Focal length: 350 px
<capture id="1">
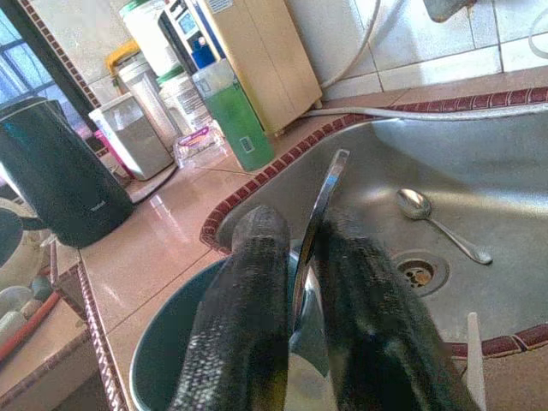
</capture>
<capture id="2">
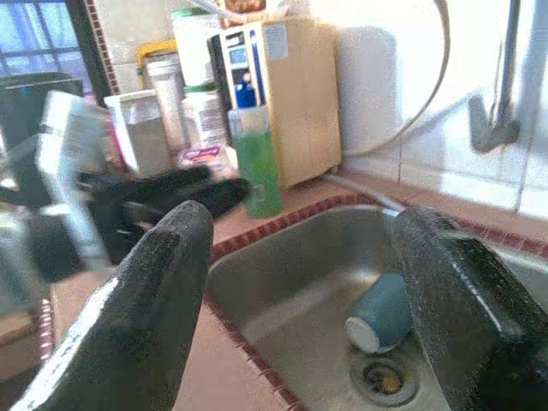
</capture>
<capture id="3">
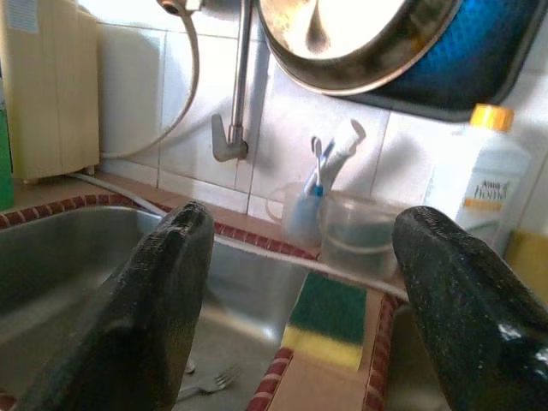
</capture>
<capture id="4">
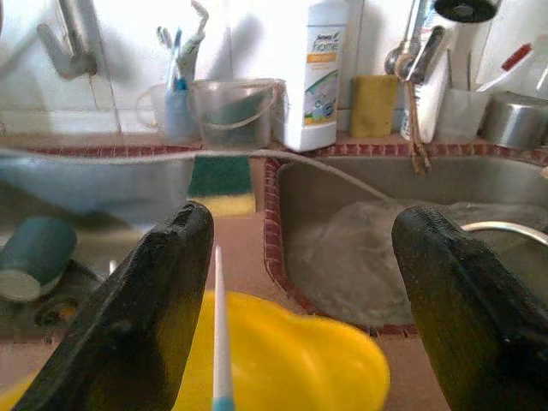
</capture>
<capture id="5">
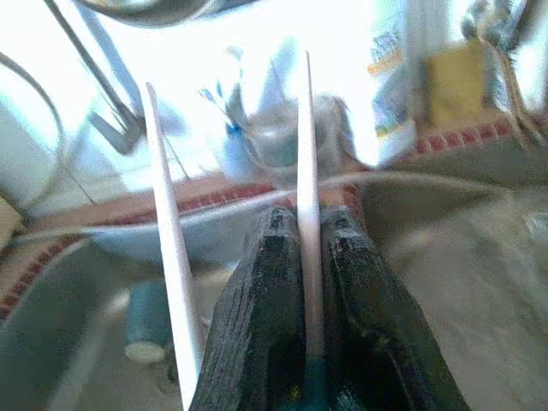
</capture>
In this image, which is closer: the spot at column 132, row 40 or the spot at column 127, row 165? The spot at column 132, row 40.
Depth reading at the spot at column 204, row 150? 0.532 m.
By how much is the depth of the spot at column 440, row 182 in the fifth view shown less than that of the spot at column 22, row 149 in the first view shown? 0.118 m.
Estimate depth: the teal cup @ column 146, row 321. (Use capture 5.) 0.483 m.
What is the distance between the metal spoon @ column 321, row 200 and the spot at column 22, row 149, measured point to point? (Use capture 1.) 0.644 m.
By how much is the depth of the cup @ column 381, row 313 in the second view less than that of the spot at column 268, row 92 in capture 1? 0.137 m.
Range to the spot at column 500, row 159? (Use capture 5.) 0.431 m.
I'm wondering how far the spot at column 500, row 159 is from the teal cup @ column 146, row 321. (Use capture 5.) 0.518 m.
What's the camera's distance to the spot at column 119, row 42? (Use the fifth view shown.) 0.439 m.
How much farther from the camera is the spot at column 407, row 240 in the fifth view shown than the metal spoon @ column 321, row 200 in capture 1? 0.395 m.
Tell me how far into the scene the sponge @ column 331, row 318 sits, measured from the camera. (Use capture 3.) 0.312 m.
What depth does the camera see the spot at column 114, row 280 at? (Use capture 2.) 0.064 m.
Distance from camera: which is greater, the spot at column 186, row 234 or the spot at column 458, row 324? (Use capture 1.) The spot at column 186, row 234.
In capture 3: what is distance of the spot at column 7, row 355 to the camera 0.429 m.
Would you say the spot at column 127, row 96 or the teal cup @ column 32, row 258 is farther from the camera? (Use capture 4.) The spot at column 127, row 96.
